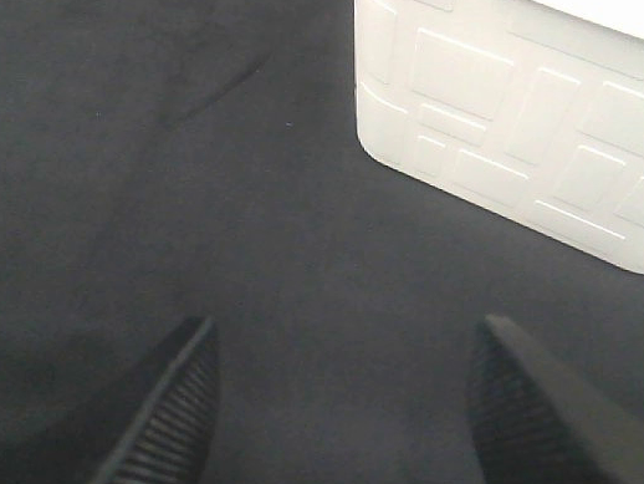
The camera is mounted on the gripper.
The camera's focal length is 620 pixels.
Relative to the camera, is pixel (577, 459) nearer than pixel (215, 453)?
yes
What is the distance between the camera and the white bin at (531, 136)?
approx. 29.5 cm
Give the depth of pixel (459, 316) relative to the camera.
approx. 35.7 cm
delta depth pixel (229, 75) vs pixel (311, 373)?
approx. 10.3 cm
